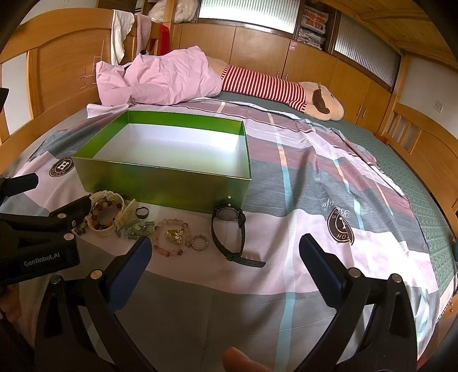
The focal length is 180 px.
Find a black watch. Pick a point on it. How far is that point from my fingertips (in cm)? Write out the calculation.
Where the fingertips would meet: pixel (227, 234), depth ≈ 12.9 cm
Black watch: pixel (228, 212), depth ≈ 24.4 cm
Ahead = object depth - fingertip depth = 24.4 - 12.9 = 11.5 cm
Right of the fingertips ≈ 0.1 cm
Down from the fingertips ≈ 0.0 cm
Distance = √(ahead² + right² + down²) = √(11.5² + 0.1² + 0.0²) = 11.5 cm
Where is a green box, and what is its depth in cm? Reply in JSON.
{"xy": [189, 162], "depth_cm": 34.2}
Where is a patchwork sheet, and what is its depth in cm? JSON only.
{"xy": [194, 305], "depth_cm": 15.5}
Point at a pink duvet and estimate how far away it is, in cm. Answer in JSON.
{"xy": [182, 75], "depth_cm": 59.4}
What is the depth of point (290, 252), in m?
0.216
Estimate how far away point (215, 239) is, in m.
0.219
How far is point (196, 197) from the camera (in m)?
0.235
